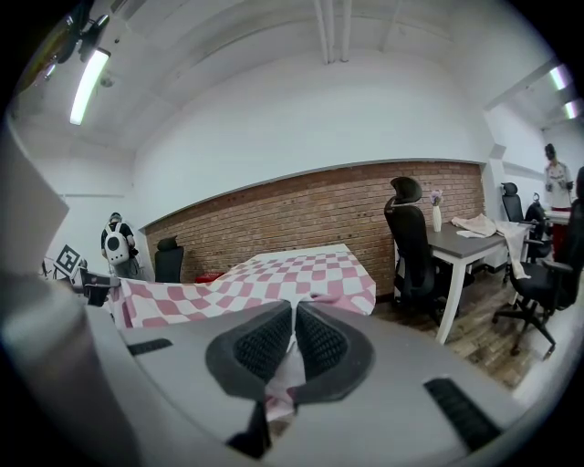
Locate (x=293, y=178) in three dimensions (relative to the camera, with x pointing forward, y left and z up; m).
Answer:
(1.053, 0.016, 0.425)

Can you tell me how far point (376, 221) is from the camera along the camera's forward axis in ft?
3.12

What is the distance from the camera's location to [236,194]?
120.7 centimetres

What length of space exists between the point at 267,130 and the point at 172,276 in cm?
163.9

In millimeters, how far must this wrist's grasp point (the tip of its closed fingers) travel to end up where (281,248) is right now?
1092

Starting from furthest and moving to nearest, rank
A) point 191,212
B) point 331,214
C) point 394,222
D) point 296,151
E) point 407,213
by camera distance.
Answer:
point 191,212, point 331,214, point 296,151, point 394,222, point 407,213

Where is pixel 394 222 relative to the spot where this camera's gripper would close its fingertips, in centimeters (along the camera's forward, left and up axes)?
(63.3, -61.9, 11.1)

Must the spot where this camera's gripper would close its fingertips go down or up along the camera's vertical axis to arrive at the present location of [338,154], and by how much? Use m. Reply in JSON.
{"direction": "up", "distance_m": 0.569}

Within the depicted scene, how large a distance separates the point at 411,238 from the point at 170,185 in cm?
236.8

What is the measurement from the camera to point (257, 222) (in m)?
1.20

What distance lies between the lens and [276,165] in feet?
3.10

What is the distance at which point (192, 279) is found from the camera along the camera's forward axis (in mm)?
1628

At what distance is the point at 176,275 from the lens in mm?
1110

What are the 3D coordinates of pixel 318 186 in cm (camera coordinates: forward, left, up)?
(101.7, -18.1, 34.6)

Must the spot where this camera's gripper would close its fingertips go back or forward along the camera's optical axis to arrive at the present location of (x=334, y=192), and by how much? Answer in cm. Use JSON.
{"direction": "forward", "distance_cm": 89.0}

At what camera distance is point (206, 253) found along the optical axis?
1.45m

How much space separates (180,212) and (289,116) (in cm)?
169.7

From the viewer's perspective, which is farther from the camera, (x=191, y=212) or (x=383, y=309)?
(x=191, y=212)

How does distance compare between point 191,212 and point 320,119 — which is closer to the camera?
point 320,119

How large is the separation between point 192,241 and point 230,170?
1080 millimetres

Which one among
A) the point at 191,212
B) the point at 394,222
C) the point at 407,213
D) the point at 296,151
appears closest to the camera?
the point at 407,213

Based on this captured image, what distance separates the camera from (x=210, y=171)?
3.599ft

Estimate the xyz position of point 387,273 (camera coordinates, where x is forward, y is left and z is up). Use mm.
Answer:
(995, -766, -348)

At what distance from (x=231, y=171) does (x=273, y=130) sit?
1.554 feet

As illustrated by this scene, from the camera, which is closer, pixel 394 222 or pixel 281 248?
pixel 394 222

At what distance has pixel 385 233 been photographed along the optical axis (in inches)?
37.37

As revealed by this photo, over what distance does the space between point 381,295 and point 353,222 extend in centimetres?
72.6
